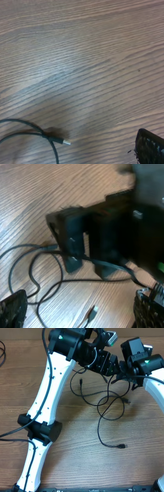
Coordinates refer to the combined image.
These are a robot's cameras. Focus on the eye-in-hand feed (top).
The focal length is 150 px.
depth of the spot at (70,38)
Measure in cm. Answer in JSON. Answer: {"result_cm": 28.0}
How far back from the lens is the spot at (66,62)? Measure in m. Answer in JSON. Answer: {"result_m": 0.273}
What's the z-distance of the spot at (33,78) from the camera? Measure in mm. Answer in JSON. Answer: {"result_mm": 258}
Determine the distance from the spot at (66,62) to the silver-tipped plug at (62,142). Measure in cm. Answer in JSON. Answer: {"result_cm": 13.9}
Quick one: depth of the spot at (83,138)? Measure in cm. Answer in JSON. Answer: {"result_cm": 26.4}
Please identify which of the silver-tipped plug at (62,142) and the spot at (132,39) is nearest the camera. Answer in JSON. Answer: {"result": "silver-tipped plug at (62,142)"}
